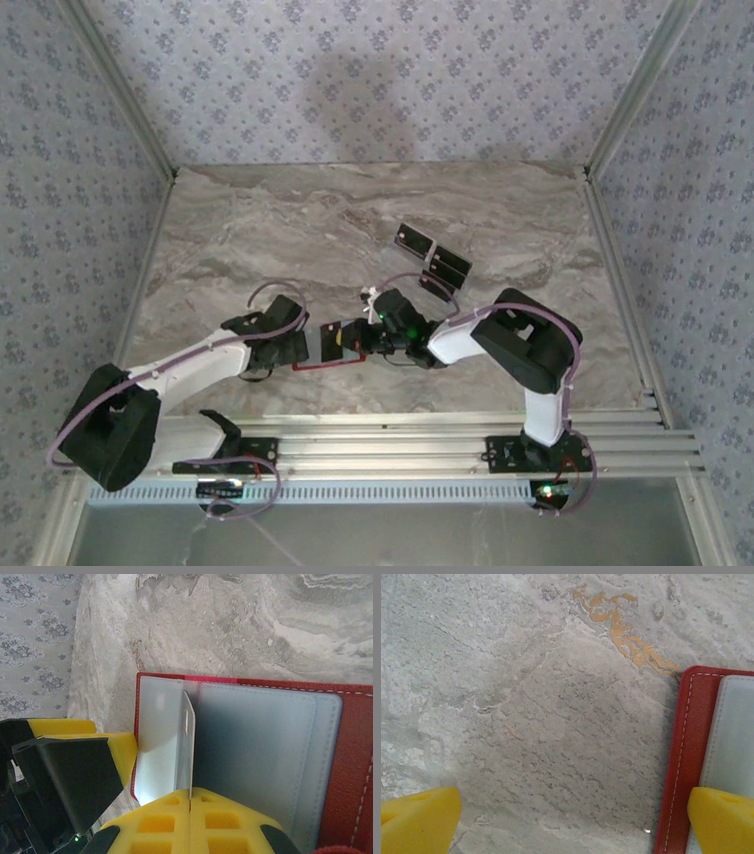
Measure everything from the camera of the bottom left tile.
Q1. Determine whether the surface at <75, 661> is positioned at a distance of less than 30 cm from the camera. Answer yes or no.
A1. no

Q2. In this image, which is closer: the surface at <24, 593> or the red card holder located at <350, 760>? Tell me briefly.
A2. The red card holder located at <350, 760> is in front.

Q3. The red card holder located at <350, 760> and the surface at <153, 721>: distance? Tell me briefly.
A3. About 11.8 cm, straight-line.

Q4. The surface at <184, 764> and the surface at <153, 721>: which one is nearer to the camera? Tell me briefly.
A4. The closer one is the surface at <184, 764>.

